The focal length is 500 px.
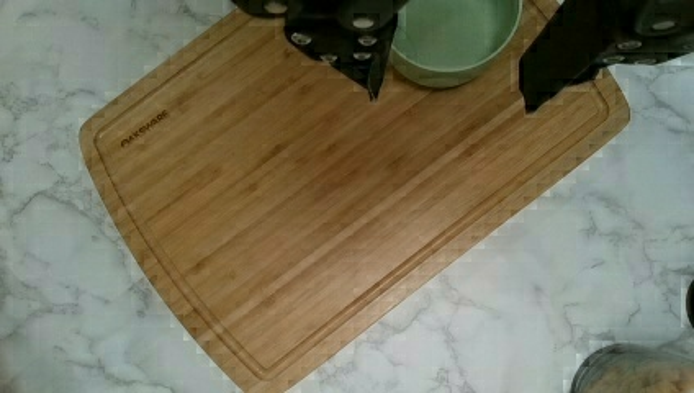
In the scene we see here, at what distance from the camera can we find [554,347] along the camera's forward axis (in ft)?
1.379

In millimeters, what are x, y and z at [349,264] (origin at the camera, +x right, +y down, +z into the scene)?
(-4, 62, 424)

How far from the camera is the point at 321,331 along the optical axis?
0.419m

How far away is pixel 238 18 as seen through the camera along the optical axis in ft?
1.507

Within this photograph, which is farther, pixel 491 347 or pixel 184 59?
pixel 184 59

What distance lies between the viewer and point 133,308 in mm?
441

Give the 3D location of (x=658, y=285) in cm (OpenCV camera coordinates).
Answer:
(25.4, 7.9, 42.4)

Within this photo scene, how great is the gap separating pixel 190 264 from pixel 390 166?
7.44 inches

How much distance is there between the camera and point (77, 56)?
47.3 cm

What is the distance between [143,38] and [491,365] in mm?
425

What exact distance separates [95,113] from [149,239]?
13.1cm

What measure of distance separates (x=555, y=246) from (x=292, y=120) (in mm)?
251

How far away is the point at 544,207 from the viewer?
435mm

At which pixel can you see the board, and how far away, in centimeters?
(328, 213), 42.9 centimeters

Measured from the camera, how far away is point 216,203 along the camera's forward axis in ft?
1.427

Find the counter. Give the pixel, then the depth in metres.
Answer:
[66,271], 0.449 metres

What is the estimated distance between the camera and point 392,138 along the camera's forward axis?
43.4 cm
